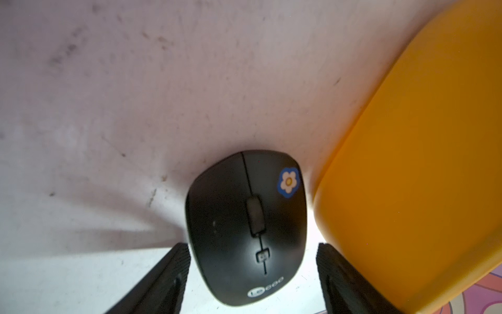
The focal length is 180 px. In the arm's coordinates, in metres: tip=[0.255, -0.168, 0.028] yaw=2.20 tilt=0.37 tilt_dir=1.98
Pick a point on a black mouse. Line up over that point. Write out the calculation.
Black mouse: pixel (246, 225)
Where the gripper would land: (251, 253)
Error right in the image ≈ -0.005 m
Error up in the image ≈ 0.031 m
Image right, in the arm's axes = (cos(yaw), sin(yaw)) = (cos(2.20), sin(2.20)) = (-0.589, 0.808)
Image up, in the arm's axes = (-sin(yaw), cos(yaw)) = (-0.808, -0.589)
Move = error right × image right + error up × image up = -0.005 × (-0.589, 0.808) + 0.031 × (-0.808, -0.589) = (-0.022, -0.022) m
Target = tip + move = (0.255, -0.168) + (-0.022, -0.022) = (0.233, -0.190) m
Length of the move = √((-0.022)² + (-0.022)²) = 0.031 m
Lined up to begin with (within 0.02 m)? 0.031 ≥ 0.02, so no
